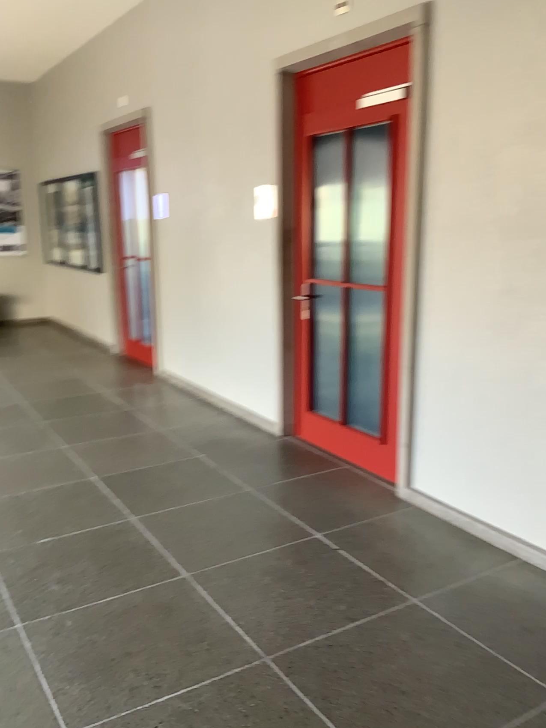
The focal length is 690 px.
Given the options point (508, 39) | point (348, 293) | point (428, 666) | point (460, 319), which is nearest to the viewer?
point (428, 666)

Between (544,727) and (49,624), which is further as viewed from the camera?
(49,624)

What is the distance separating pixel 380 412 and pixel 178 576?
1504 mm

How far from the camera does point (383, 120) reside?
3654 mm

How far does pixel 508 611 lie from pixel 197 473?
80.0 inches

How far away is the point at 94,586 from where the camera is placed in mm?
2840

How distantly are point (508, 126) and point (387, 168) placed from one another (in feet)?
2.78

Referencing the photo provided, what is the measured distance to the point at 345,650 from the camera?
2391mm

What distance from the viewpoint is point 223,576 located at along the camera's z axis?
9.54 feet

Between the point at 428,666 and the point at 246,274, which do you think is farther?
the point at 246,274

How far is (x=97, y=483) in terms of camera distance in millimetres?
3938

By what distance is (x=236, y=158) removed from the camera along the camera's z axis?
4.94 m

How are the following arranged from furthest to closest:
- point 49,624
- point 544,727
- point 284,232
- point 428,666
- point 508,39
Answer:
point 284,232, point 508,39, point 49,624, point 428,666, point 544,727

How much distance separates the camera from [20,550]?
10.3 feet

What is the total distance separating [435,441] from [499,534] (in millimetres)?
568

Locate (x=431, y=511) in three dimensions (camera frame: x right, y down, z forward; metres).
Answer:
(0.81, 0.76, 3.49)

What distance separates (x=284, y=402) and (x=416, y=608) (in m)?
2.25

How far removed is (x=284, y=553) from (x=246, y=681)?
0.90m

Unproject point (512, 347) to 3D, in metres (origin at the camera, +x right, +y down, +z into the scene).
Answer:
(1.05, -0.07, 3.01)

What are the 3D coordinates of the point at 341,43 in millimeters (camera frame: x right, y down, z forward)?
(376, -1745, 3753)

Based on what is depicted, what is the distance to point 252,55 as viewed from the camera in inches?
183

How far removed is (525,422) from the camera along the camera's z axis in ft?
9.81
